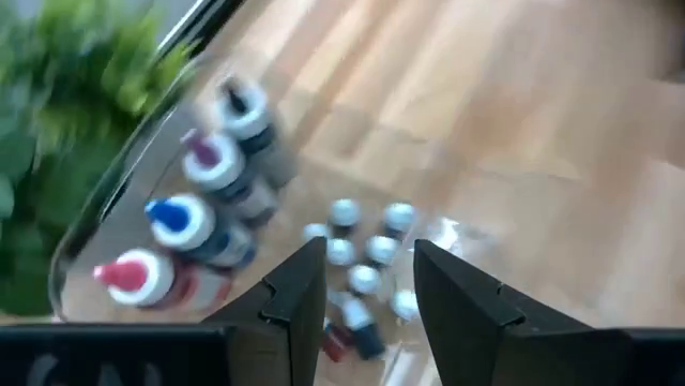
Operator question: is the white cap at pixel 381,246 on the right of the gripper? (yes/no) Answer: yes
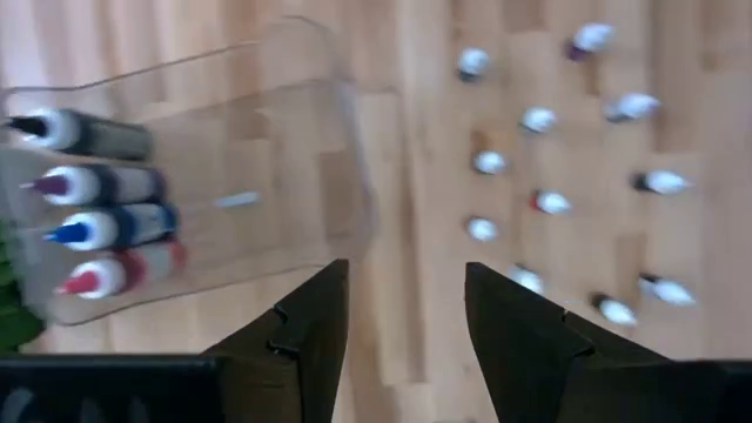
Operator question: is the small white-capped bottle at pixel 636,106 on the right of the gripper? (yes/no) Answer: yes
